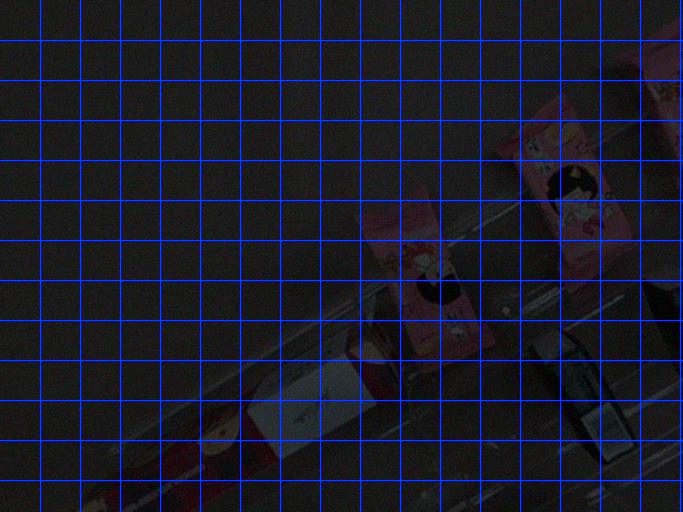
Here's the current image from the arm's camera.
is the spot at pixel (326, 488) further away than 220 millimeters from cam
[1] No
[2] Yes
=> [2] Yes
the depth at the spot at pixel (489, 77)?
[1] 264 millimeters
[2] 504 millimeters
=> [2] 504 millimeters
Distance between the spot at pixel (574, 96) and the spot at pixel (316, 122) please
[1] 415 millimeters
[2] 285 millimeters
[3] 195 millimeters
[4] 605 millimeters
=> [3] 195 millimeters
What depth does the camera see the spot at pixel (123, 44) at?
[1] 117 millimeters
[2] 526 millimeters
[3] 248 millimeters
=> [2] 526 millimeters
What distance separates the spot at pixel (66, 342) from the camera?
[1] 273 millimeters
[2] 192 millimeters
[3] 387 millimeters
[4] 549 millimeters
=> [4] 549 millimeters
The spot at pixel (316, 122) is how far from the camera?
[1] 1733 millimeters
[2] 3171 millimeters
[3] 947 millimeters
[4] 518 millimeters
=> [4] 518 millimeters
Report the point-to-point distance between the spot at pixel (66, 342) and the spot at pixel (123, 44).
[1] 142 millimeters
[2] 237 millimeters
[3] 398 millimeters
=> [2] 237 millimeters
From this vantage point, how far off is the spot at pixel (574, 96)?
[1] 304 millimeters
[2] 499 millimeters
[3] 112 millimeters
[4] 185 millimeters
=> [2] 499 millimeters
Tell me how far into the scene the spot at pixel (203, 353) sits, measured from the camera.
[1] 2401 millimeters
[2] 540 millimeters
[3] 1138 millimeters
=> [2] 540 millimeters
